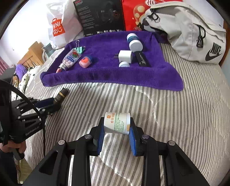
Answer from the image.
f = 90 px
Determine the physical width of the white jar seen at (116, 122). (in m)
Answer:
0.031 m
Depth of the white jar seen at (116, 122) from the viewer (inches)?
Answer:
3.9 in
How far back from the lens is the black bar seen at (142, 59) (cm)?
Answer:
18.6 cm
